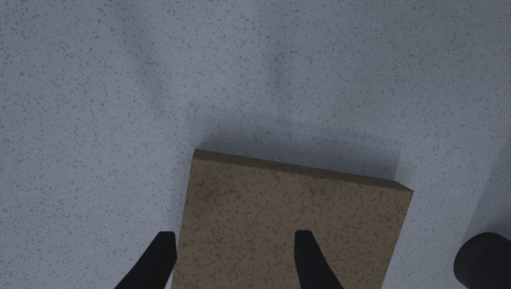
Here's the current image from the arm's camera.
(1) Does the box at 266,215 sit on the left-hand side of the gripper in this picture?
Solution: no
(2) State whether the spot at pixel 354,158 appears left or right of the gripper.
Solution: right
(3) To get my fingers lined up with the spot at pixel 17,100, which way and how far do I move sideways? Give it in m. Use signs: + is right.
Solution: -0.132
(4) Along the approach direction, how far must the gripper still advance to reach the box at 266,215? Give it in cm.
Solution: 3.4
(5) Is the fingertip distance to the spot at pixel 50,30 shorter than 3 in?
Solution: no
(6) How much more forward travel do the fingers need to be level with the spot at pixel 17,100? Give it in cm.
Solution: 3.8
